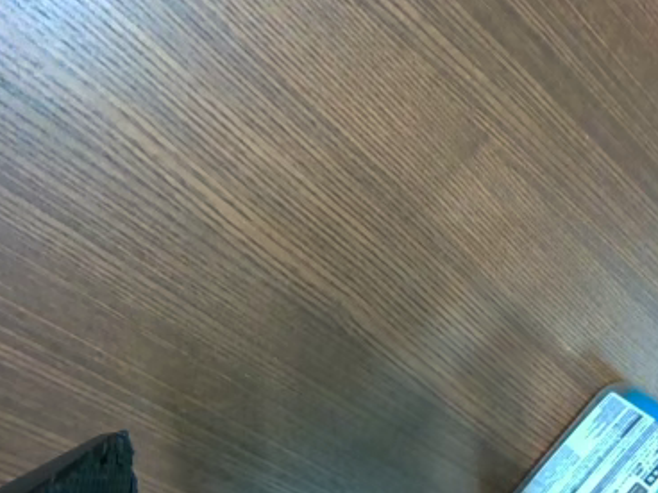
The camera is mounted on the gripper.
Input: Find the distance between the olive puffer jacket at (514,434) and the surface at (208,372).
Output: I can't answer that: there isn't an olive puffer jacket in the photo.
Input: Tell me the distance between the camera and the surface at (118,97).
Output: It's 21.1 cm away.
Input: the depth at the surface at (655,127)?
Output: Somewhere near 25.4 cm.
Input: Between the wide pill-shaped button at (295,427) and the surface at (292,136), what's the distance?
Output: No wide pill-shaped button in view, so I can't say.
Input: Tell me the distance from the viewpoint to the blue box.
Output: Approximately 24.7 cm.
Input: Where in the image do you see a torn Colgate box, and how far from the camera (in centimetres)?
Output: I don't see the torn Colgate box anywhere in the frame.
